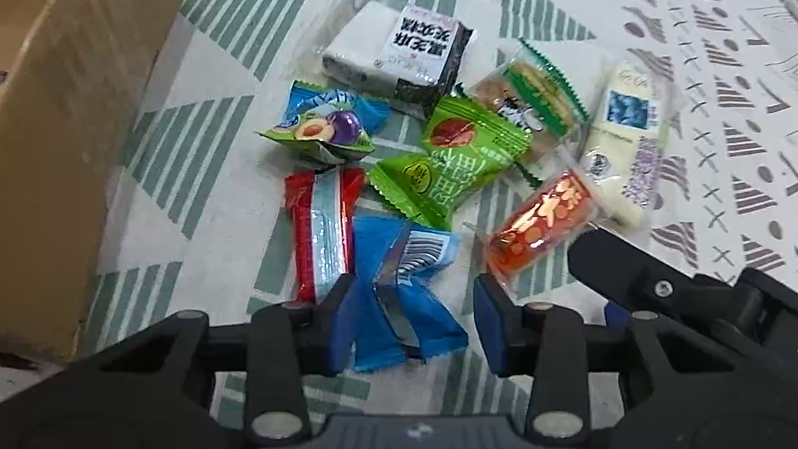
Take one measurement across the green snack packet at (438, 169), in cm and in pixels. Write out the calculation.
Real span ≈ 5.9 cm
Endpoints: (399, 211), (492, 113)
Span in pixels = √((492 - 399)² + (211 - 113)²) = 135 px
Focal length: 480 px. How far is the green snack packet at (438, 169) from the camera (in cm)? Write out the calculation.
Depth = focal length · real span / span in pixels = 480 · 5.9 / 135 = 21.0 cm
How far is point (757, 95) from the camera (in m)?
0.34
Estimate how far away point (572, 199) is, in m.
0.20
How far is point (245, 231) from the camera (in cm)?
18.3
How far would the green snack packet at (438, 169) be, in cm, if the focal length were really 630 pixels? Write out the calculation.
Depth = focal length · real span / span in pixels = 630 · 5.9 / 135 = 27.5 cm
